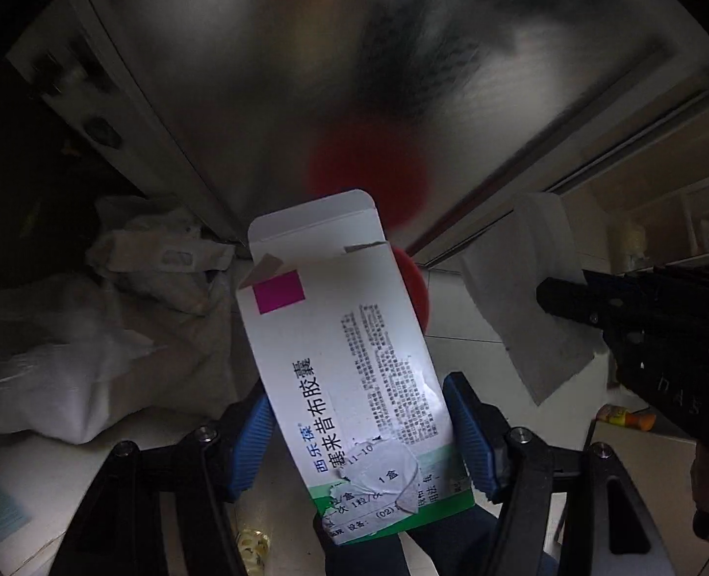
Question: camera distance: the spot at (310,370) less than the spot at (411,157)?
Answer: yes

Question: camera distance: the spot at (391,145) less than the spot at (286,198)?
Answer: yes

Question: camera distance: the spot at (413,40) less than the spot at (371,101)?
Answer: yes

